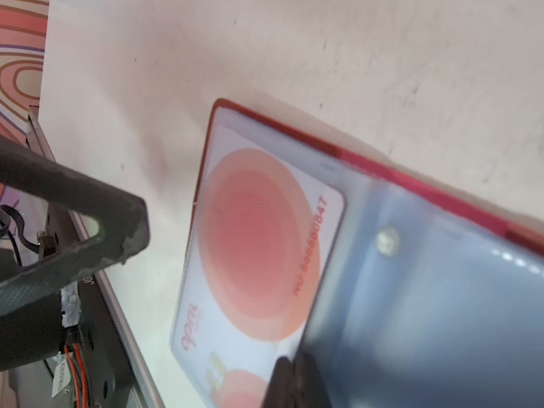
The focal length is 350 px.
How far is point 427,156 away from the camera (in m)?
0.078

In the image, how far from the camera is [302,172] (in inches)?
3.89

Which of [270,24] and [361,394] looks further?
[270,24]

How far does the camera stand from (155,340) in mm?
192

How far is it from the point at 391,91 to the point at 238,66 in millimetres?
66

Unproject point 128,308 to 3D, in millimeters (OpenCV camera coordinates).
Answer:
(-85, 57, 220)

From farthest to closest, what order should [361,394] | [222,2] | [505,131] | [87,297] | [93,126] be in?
1. [93,126]
2. [87,297]
3. [222,2]
4. [361,394]
5. [505,131]

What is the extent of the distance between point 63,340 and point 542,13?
0.986 feet

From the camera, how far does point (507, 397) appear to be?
0.219 feet

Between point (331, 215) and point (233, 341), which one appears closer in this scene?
point (331, 215)

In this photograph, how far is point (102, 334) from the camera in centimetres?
22.7

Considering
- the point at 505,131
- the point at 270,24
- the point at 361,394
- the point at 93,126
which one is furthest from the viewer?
the point at 93,126

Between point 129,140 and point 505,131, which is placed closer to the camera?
point 505,131

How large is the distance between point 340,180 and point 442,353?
0.043 metres

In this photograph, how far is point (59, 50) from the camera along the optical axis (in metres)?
0.353

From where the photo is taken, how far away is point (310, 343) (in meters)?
0.099

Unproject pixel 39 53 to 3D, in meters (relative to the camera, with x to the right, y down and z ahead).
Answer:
(-0.294, -0.180, 0.449)

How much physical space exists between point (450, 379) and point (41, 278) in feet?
0.390

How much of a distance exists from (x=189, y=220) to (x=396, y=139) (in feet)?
0.345

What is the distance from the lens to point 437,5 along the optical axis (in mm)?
73

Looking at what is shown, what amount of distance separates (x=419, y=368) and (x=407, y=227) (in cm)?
2.9

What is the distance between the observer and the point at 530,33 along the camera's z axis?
61mm

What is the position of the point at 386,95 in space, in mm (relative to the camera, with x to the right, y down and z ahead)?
(29, -25, 84)
